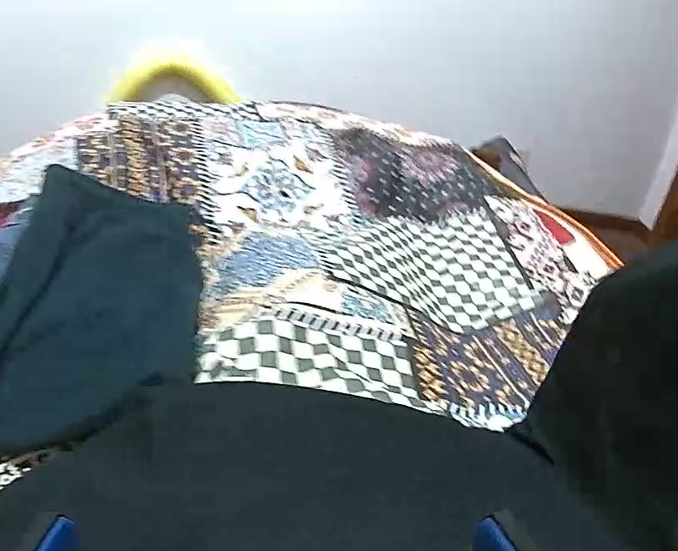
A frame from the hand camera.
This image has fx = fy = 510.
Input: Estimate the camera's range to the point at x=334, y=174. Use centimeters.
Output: Maybe 73.6 centimetres.
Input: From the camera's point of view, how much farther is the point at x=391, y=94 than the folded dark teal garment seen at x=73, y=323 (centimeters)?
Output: Estimated 122.2 centimetres.
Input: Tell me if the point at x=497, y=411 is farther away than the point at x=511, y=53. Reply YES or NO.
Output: NO.
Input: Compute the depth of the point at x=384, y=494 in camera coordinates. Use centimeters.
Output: I'd estimate 24.1 centimetres.
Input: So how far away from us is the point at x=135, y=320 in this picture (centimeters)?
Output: Approximately 43.4 centimetres.
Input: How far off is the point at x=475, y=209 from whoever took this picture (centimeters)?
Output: About 68.8 centimetres.
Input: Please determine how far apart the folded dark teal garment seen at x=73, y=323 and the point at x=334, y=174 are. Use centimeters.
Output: ~43.9 centimetres
